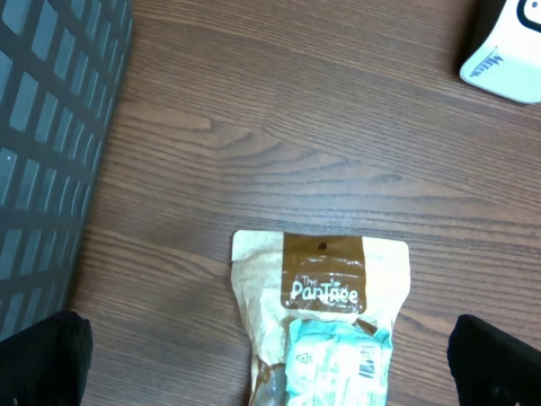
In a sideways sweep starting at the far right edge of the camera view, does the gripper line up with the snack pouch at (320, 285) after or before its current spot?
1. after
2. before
2
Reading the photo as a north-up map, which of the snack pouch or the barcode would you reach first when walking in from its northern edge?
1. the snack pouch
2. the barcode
1
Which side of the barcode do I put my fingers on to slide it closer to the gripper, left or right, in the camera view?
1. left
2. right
2
